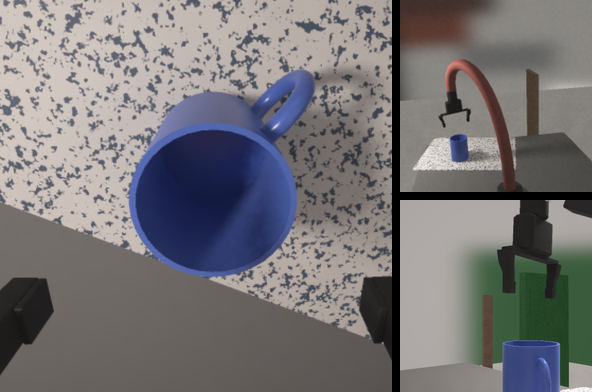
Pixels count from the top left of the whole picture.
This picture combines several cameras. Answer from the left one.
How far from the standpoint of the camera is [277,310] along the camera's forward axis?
32.5cm

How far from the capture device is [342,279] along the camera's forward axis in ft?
1.02

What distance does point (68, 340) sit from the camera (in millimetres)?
344

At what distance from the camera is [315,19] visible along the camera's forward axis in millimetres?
237

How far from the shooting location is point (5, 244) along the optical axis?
309mm

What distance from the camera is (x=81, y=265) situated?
1.031ft

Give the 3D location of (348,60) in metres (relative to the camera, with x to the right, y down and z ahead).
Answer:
(0.100, -0.089, 0.245)

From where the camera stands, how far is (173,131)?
167 mm

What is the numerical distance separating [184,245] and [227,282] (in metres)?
0.12

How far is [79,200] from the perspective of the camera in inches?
11.49

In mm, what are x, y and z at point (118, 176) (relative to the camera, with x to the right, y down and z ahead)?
(-55, -14, 283)

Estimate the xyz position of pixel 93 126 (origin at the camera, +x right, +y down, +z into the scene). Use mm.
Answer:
(-69, -47, 270)

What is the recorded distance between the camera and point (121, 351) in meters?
0.35
